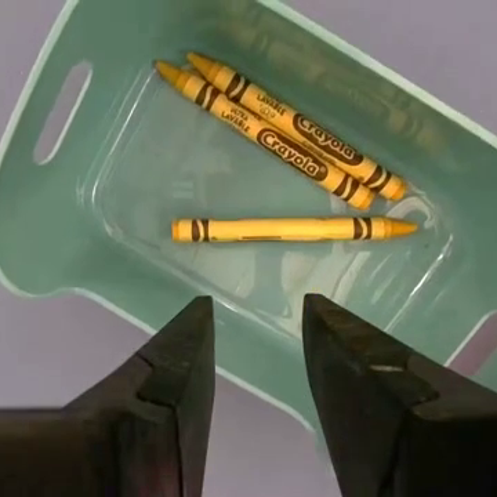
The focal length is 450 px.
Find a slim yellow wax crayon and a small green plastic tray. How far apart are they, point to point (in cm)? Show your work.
Slim yellow wax crayon: pixel (305, 228), depth ≈ 17.0 cm
Small green plastic tray: pixel (478, 287), depth ≈ 15.4 cm
Gap across the image ≈ 6.0 cm
Depth gap = 17.0 − 15.4 = 1.6 cm
Total distance = √(gap across the image² + depth gap²) = √(6.0² + 1.6²) = 6.2 cm
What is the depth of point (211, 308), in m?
0.096
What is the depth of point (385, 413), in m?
0.066
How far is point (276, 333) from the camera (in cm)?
18.6
